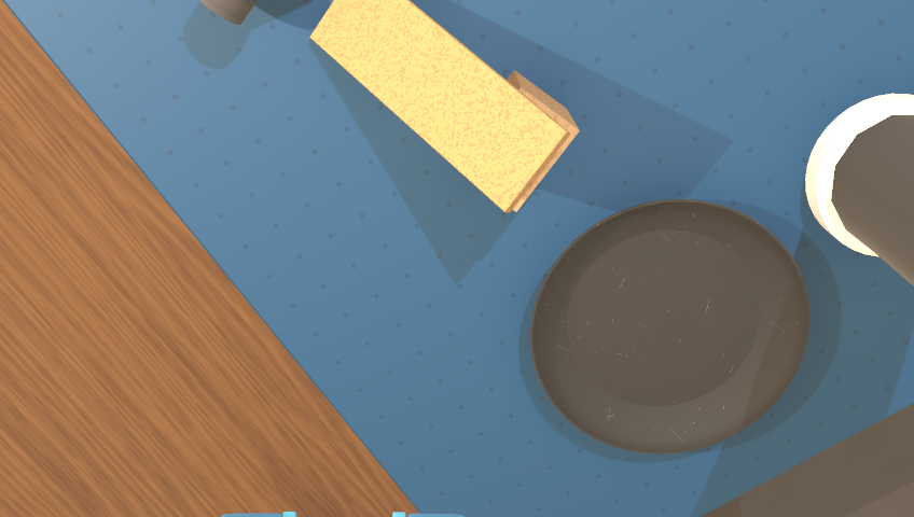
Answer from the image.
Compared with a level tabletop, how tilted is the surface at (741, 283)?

Approx. 0°

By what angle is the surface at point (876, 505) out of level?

Approx. 90°

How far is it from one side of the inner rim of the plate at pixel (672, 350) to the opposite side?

Approx. 6.3 inches

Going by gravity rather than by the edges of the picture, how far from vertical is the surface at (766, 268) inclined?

Approx. 62°

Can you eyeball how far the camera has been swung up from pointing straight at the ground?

Approx. 20°

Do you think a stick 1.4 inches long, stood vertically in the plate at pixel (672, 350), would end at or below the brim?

No

